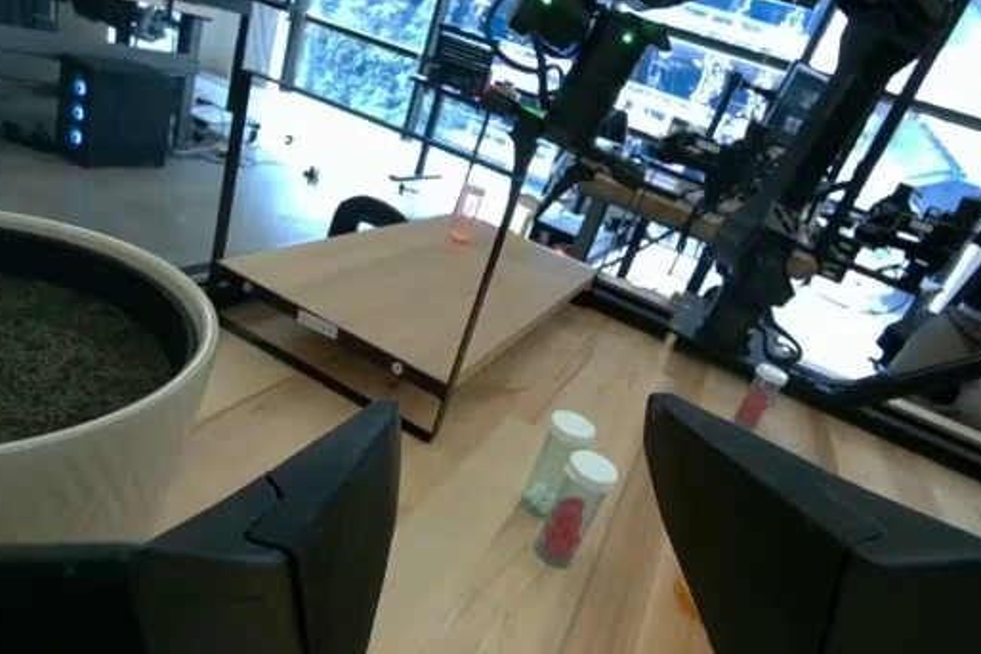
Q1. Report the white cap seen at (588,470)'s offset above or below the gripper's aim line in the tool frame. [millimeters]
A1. 129 mm down

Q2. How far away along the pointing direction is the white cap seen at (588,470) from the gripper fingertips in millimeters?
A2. 179 mm

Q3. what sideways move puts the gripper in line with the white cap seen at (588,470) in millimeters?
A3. 53 mm to the right

